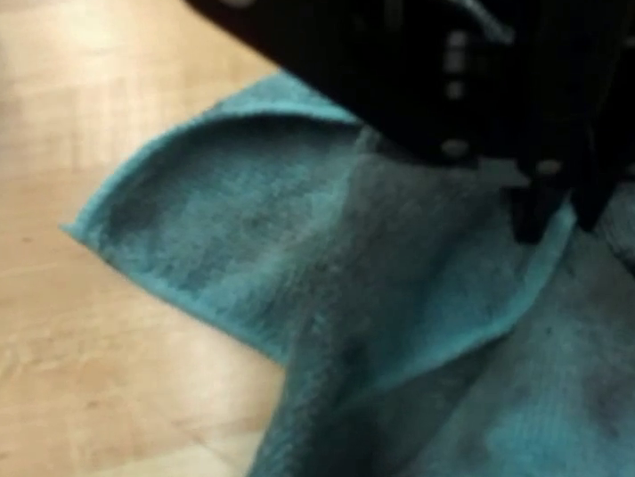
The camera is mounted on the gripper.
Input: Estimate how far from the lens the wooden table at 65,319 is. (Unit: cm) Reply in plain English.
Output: The wooden table at 65,319 sits about 20.1 cm away.
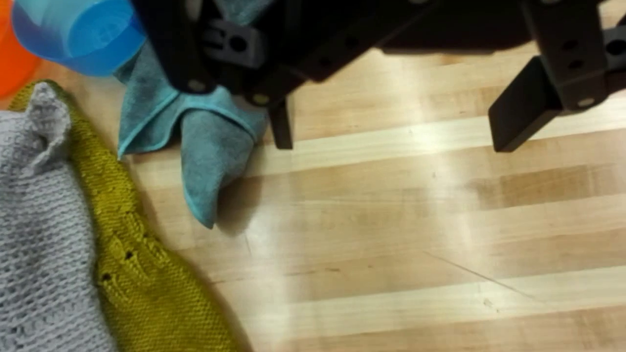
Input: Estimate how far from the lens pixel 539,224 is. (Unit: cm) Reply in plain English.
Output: Pixel 539,224 sits about 20.6 cm away.
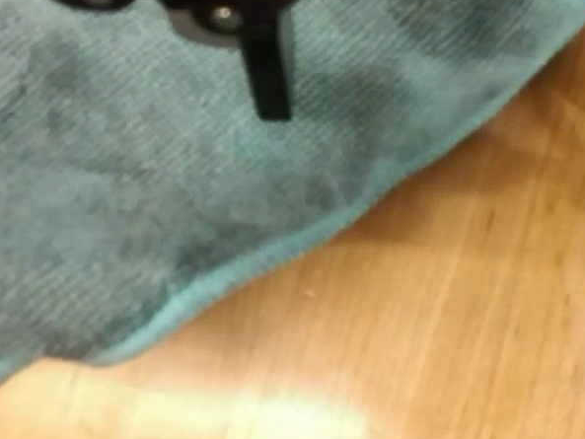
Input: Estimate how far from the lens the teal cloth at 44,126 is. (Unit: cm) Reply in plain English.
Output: The teal cloth at 44,126 sits about 17.5 cm away.
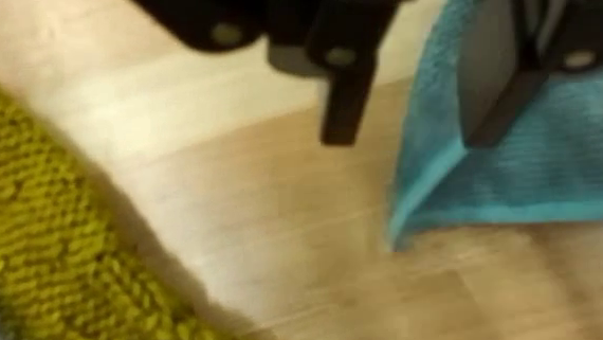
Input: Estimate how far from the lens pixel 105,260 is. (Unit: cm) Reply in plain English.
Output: Pixel 105,260 sits about 18.4 cm away.
